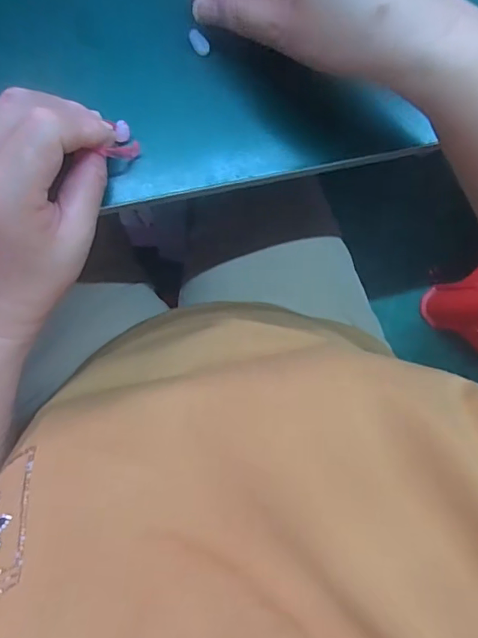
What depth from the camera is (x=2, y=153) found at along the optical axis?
230mm

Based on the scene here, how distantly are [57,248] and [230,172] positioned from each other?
0.124 m

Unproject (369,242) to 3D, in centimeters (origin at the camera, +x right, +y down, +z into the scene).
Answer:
(31.9, -18.7, 116.7)

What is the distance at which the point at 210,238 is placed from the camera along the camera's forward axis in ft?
1.756

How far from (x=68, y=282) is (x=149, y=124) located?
0.117m

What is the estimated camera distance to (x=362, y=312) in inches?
20.62

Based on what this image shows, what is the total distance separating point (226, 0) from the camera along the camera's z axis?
270 millimetres

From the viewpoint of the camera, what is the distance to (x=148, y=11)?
1.002 ft

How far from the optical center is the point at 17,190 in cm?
22.9

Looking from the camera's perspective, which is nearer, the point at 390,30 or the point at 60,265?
the point at 390,30

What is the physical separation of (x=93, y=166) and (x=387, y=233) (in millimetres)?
1007

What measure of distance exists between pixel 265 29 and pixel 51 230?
162mm

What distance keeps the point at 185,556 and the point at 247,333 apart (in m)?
0.162

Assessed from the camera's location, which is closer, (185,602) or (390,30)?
(185,602)

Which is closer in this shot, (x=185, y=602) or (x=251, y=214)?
(x=185, y=602)

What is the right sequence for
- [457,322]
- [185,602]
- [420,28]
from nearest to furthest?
[185,602] → [420,28] → [457,322]

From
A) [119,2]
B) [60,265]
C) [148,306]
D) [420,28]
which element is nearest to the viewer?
[420,28]

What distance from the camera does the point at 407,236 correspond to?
1175 millimetres

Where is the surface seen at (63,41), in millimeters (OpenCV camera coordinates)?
(-111, -175, 301)

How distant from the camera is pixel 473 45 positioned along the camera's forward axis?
228 millimetres

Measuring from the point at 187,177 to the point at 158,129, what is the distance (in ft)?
0.121

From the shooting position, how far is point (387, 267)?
1.199 metres

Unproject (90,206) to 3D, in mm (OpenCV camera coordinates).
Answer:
(-86, -65, 277)
